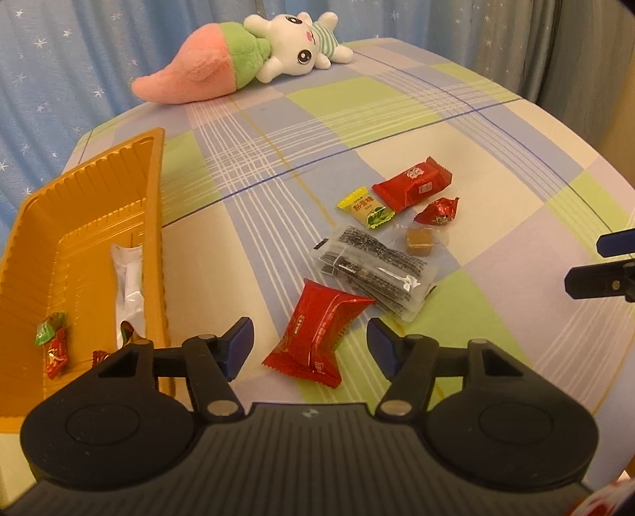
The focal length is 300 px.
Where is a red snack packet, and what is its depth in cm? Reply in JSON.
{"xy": [320, 332], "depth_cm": 16.3}
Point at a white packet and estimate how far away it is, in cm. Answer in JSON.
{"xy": [129, 286], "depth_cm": 19.7}
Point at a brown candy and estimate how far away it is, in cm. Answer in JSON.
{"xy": [421, 240], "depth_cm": 21.8}
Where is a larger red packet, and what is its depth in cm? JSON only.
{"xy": [413, 185], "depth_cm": 23.3}
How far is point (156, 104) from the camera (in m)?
0.47
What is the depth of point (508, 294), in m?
0.19
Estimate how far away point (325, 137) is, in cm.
32.6
